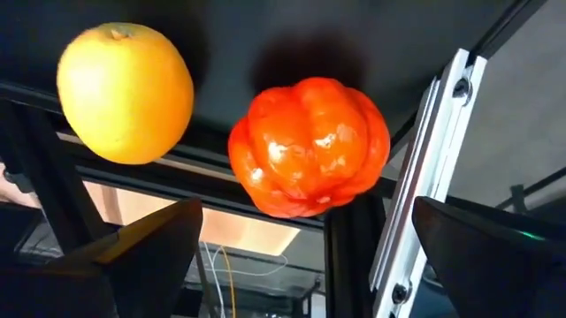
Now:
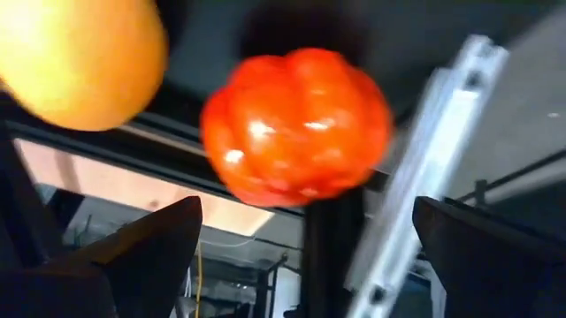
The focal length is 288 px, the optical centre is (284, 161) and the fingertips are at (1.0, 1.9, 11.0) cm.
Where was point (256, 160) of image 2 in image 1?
[275, 175]
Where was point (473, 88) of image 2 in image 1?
[459, 95]
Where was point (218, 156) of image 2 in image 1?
[244, 175]
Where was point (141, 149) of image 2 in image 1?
[175, 179]
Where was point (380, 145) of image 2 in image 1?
[381, 154]
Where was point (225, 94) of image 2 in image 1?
[245, 123]
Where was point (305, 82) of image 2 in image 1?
[310, 106]
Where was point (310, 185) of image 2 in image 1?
[323, 193]
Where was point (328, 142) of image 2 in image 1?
[334, 155]
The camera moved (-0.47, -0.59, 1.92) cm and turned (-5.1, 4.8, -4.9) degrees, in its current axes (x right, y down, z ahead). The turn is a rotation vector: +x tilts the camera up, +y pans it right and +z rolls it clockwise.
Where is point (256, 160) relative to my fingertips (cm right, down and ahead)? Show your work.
Match in image 1: (275, 175)
Lens distortion: small
Corrected for the turn = (275, 175) rotated by (5.1, -4.8, 4.9) degrees = (251, 148)
Shift in y = 148 - 160 = -12 px
Pixels from centre = 148 - 161 = -13 px
Depth = (focal length * move down - pixels from centre * move ahead) / shift = (288 * (-0.59) - (-13) * 1.92) / (-12) = (-169.92 - (-24.96)) / (-12) = -144.96 / (-12) = 12.1 cm
Right of the camera = (x - centre x) * depth / focal length = (256 - 284) * 12.1 / 288 = -1.2 cm
Down from the camera = (y - centre y) * depth / focal length = (160 - 161) * 12.1 / 288 = 0.0 cm
Offset = (right, down, depth) - fingertips = (-1.2, 0.0, 12.1) - (1.0, 1.9, 11.0) = (-2.2, -1.9, 1.1) cm
If I closed now, would that point be between the fingertips? no
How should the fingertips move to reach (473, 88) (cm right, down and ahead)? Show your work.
Match in image 1: (459, 95)
Lens distortion: small
Corrected for the turn = (459, 95) rotated by (5.1, -4.8, 4.9) degrees = (437, 85)
Shift in x = 437 - 473 = -36 px
Pixels from centre = 437 - 284 = 153 px
Depth = (focal length * move right - pixels from centre * move ahead) / shift = (288 * (-0.47) - 153 * 1.92) / (-36) = (-135.36 - 293.76) / (-36) = -429.12 / (-36) = 11.9 cm
Right of the camera = (x - centre x) * depth / focal length = (473 - 284) * 11.9 / 288 = 7.8 cm
Down from the camera = (y - centre y) * depth / focal length = (88 - 161) * 11.9 / 288 = -3.0 cm
Offset = (right, down, depth) - fingertips = (7.8, -3.0, 11.9) - (1.0, 1.9, 11.0) = (6.8, -4.9, 0.9) cm
If I closed now, would that point be between the fingertips? no
